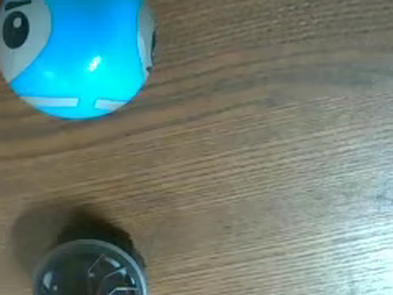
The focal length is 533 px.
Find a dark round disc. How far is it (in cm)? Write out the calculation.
Pixel: (89, 291)
Endpoints: (35, 291), (146, 291)
Apparent size = 146 - 35 = 111 px
True size ≈ 5.0 cm
Distance = focal length · true size / apparent size = 533 · 5.0 / 111 = 24.0 cm
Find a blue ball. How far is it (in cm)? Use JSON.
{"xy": [76, 38], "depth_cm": 17.8}
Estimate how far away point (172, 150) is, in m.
0.248
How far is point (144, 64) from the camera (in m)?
0.196
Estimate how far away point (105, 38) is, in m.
0.180
